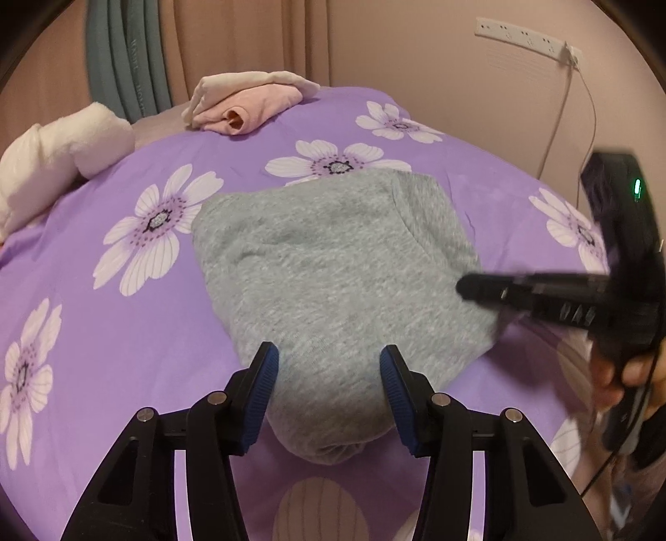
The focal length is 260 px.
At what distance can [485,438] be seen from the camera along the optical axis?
6.1 centimetres

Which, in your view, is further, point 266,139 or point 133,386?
point 266,139

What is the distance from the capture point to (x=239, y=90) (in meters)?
0.400

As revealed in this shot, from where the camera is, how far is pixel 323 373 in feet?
0.363

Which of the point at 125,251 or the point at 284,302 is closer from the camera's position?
the point at 284,302

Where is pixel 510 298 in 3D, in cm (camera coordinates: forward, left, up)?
(13.1, -11.0, -0.8)

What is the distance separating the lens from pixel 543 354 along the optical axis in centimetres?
16.2

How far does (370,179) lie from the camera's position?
22.3 cm

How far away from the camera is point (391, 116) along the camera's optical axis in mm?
584

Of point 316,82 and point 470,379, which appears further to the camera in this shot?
point 316,82

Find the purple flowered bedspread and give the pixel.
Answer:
(104, 325)

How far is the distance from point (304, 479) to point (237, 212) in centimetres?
20.0

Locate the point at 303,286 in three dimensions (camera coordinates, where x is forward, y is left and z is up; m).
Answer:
(0.153, 0.017, 0.000)

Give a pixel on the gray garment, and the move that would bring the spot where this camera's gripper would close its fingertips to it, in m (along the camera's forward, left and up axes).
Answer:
(333,275), offset (0.031, -0.001, 0.041)

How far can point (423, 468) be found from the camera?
0.122m

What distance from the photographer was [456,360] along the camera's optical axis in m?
0.136

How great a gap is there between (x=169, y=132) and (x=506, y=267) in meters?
0.797

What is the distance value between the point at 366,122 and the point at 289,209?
506 millimetres

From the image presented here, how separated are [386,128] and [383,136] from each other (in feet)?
0.268
